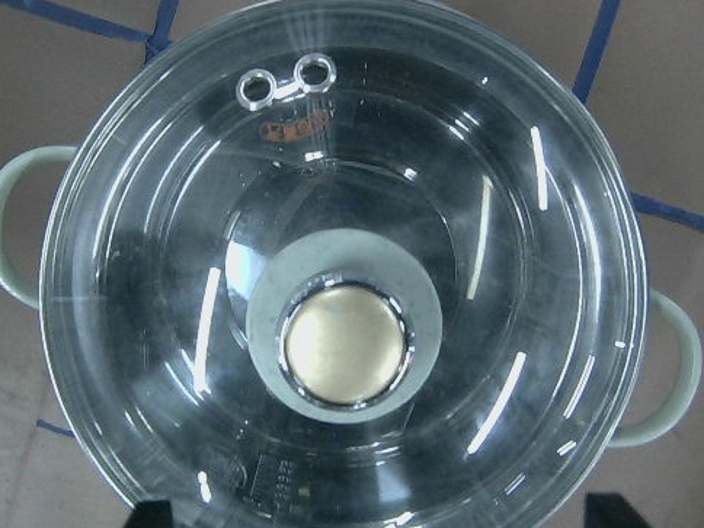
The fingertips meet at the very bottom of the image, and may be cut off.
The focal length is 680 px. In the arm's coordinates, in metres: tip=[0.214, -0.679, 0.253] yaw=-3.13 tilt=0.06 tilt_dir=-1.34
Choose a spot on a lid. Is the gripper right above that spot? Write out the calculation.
Lid: pixel (342, 275)
Going straight down, the gripper lands at: (351, 339)
Error right in the image ≈ -0.005 m
Error up in the image ≈ 0.053 m
Image right, in the arm's axes = (cos(yaw), sin(yaw)) = (cos(-3.13), sin(-3.13)) = (-1.000, -0.012)
Image up, in the arm's axes = (-sin(yaw), cos(yaw)) = (0.012, -1.000)
Move = error right * image right + error up * image up = -0.005 * (-1.000, -0.012) + 0.053 * (0.012, -1.000) = (0.006, -0.053) m
Goal = tip + move = (0.214, -0.679) + (0.006, -0.053) = (0.220, -0.732) m
Distance to move = sqrt(0.006^2 + (-0.053)^2) = 0.053 m
Lined up (within 0.02 m)? 0.053 >= 0.02, so no
